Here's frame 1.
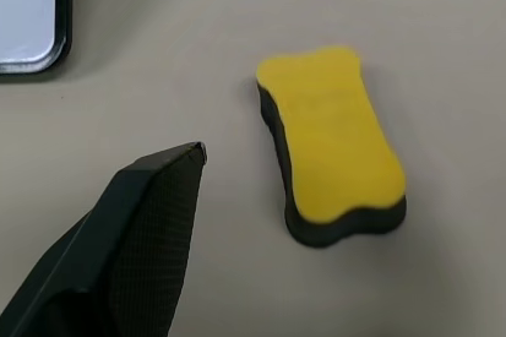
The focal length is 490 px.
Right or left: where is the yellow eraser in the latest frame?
Right.
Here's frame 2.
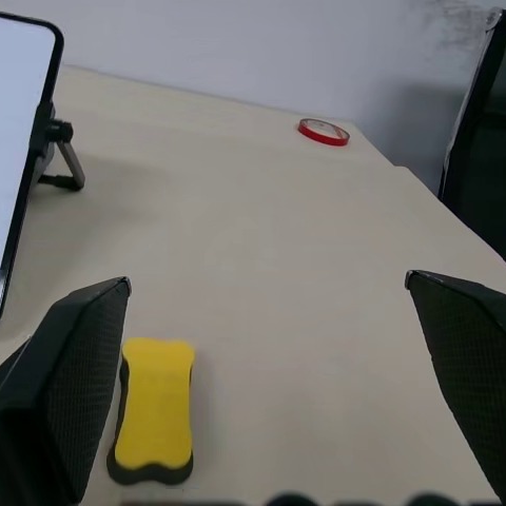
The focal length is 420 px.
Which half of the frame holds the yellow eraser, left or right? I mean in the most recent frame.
Left.
